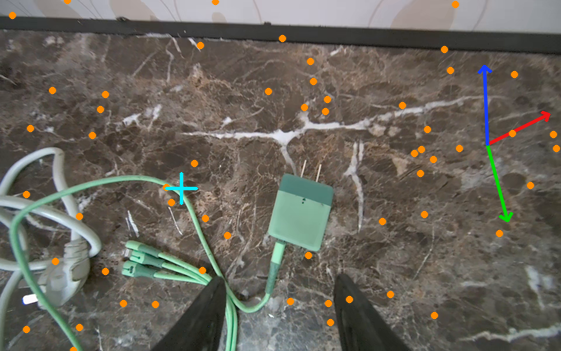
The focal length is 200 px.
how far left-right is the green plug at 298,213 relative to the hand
1.5 cm to the right
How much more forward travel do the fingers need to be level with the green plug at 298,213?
5.4 cm
